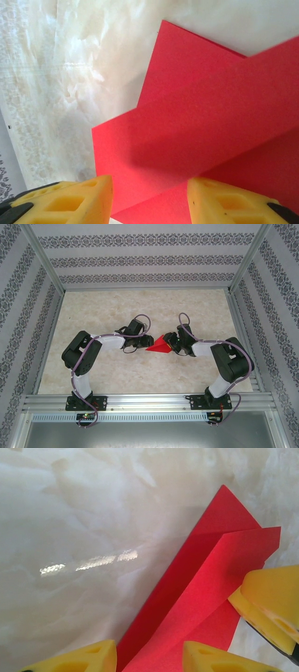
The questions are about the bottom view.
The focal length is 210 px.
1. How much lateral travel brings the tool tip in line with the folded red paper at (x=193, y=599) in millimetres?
Right by 24 millimetres
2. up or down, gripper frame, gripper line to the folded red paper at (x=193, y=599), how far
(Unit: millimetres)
Up by 10 millimetres
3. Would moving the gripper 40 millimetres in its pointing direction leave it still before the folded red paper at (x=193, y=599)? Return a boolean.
False
